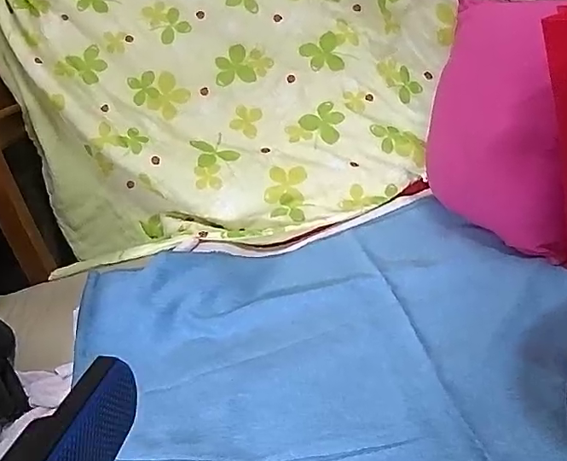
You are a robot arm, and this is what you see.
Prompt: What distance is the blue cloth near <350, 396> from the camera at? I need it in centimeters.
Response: 56.0 cm

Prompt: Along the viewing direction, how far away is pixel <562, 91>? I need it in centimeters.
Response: 48.1 cm

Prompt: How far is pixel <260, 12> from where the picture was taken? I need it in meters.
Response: 1.099 m

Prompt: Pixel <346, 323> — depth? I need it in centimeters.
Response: 68.3 cm

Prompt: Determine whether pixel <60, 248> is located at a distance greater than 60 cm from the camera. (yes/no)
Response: yes

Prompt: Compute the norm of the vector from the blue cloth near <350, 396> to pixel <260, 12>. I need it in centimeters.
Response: 86.9 cm

